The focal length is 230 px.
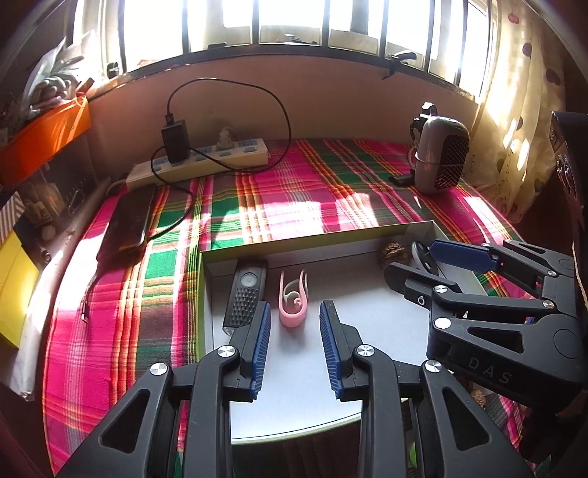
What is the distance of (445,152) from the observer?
260mm

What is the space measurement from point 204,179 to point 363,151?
324 millimetres

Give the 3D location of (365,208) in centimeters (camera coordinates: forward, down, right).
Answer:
(28.6, -5.5, 9.5)

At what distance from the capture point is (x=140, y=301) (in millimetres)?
179

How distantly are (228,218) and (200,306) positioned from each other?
13.6cm

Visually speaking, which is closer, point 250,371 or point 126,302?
point 250,371

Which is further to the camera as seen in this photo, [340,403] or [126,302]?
[126,302]

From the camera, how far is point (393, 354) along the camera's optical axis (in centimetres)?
15.4

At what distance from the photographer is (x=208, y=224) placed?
0.828ft

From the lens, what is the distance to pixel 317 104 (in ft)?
1.348

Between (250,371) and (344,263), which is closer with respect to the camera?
(250,371)

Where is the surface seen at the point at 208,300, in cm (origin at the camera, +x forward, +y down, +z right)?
(17.5, 4.2, -7.0)

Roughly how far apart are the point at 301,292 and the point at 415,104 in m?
0.559

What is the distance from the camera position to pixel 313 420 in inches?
4.77

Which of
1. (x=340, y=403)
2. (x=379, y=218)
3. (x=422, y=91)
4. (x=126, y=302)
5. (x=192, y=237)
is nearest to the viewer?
(x=340, y=403)

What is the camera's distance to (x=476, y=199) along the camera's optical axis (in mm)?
342

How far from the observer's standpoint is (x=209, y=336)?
0.152 metres

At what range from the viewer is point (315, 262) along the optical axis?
21.6 cm

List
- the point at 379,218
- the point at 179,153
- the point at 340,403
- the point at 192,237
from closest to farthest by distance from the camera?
the point at 340,403 → the point at 192,237 → the point at 379,218 → the point at 179,153

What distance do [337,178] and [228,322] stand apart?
27.6cm

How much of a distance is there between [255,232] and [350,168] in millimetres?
224

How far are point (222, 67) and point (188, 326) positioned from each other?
0.439m

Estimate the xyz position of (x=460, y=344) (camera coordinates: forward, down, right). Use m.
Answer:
(0.062, 0.035, 0.062)
